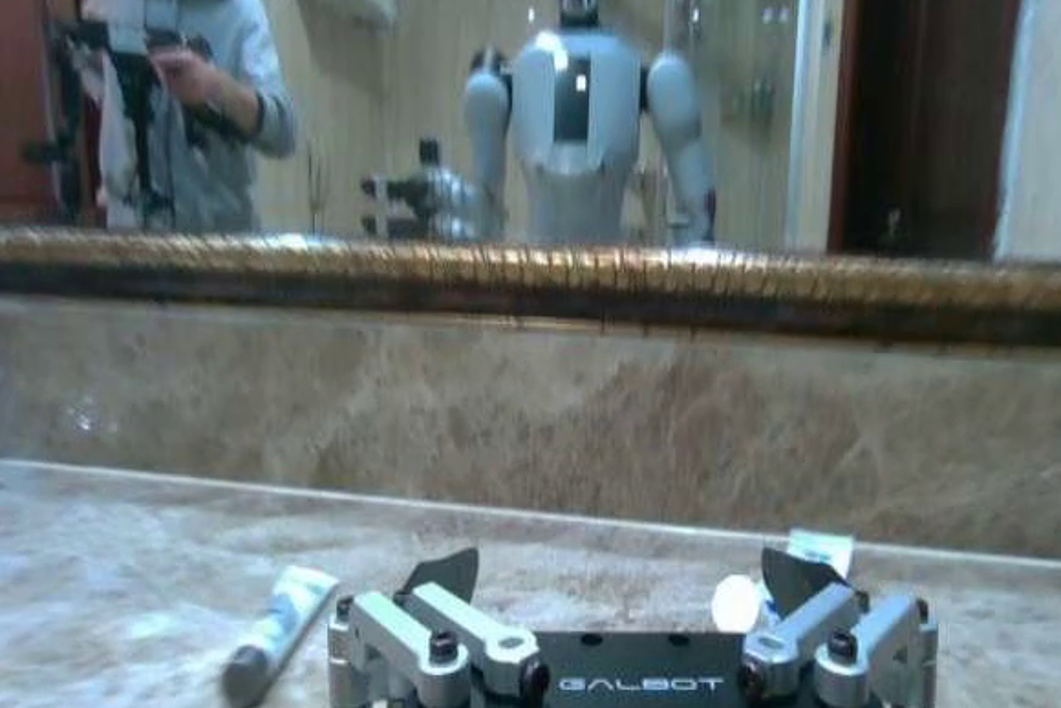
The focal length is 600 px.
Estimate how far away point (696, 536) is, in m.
0.50
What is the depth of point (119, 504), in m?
0.53
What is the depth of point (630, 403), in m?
0.51
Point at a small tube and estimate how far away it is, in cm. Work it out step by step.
Pixel: (275, 632)
Edge pixels: (254, 624), (294, 649)
Span in the image = sqrt((294 - 254)^2 + (649 - 624)^2) = 47 px
Real span: about 2.7 cm
Depth = focal length * real span / span in the image = 600 * 2.7 / 47 = 34.5 cm
